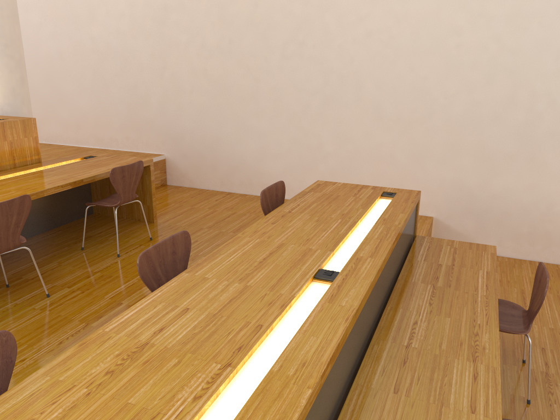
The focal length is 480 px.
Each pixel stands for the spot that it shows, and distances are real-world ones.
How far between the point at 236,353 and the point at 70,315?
1.80 metres

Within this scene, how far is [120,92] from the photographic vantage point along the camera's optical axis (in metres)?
5.87

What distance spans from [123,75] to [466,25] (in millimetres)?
3814

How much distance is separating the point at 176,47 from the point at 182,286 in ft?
13.6

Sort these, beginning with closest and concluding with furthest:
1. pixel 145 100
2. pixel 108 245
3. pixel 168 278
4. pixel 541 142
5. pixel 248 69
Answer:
pixel 168 278, pixel 108 245, pixel 541 142, pixel 248 69, pixel 145 100

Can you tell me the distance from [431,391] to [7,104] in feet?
14.0

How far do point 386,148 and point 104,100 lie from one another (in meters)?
3.52

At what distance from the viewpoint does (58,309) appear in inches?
116

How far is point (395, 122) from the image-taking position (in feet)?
15.5

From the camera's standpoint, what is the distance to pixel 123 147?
6.07 meters

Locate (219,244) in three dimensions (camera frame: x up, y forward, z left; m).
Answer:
(-0.28, 4.04, 0.51)

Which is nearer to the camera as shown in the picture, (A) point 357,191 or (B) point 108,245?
(A) point 357,191

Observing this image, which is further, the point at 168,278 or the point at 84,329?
the point at 84,329

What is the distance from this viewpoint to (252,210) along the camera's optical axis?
196 inches

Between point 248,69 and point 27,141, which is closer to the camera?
point 27,141

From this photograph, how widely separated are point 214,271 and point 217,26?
382 cm

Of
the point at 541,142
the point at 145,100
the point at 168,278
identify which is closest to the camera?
the point at 168,278

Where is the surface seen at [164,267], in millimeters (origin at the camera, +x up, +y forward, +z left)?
(-255, 2163, 516)

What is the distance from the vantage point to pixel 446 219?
188 inches

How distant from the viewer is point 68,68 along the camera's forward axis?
6.07 metres

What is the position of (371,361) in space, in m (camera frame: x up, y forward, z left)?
(-0.62, 1.98, -0.37)

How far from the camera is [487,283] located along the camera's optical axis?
8.83ft

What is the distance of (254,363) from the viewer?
1.47 m
